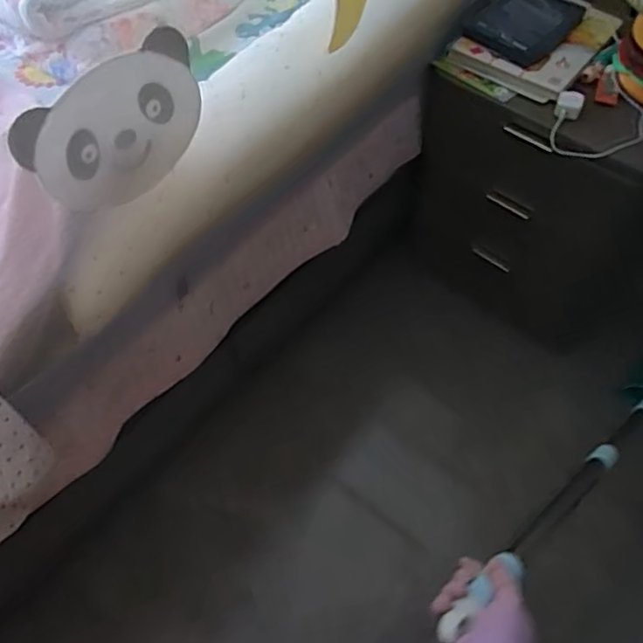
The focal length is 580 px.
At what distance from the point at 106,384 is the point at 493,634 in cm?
65.9

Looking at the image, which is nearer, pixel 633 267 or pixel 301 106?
pixel 301 106

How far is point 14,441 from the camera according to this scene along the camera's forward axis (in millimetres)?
694

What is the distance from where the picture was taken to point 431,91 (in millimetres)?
1230

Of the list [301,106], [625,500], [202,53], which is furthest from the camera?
[202,53]

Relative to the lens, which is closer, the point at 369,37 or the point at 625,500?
the point at 369,37

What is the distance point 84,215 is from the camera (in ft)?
2.19

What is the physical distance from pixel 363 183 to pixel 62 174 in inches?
26.64

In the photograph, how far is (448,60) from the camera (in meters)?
1.14

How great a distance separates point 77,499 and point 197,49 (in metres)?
0.91

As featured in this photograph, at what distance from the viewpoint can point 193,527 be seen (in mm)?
1279

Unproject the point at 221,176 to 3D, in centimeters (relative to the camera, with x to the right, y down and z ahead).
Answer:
(-14.4, -20.8, 82.7)

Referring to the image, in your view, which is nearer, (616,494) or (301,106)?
(301,106)

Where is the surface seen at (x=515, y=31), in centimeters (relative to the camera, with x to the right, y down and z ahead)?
(36.9, -55.3, 109.9)

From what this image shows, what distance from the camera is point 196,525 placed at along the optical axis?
1.28 m

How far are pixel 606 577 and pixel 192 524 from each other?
2.713ft

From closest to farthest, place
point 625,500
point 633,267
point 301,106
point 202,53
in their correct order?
1. point 301,106
2. point 625,500
3. point 202,53
4. point 633,267

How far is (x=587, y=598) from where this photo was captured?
97.0 cm

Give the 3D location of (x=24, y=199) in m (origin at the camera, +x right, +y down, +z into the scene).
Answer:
(-0.360, -0.148, 0.699)

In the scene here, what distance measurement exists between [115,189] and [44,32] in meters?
0.63

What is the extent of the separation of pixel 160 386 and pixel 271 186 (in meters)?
0.40

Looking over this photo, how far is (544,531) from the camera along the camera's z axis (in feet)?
3.63

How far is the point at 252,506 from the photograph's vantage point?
130.5 cm
